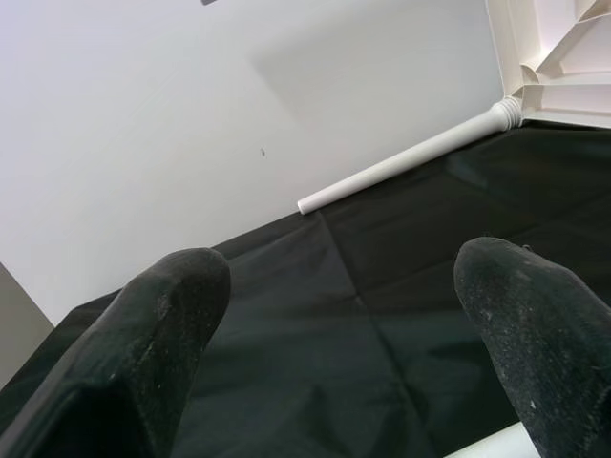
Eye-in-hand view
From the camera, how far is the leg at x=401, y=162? From where the picture was taken, the leg at x=401, y=162 is about 665 mm away.
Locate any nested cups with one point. I can't find the nested cups in this picture.
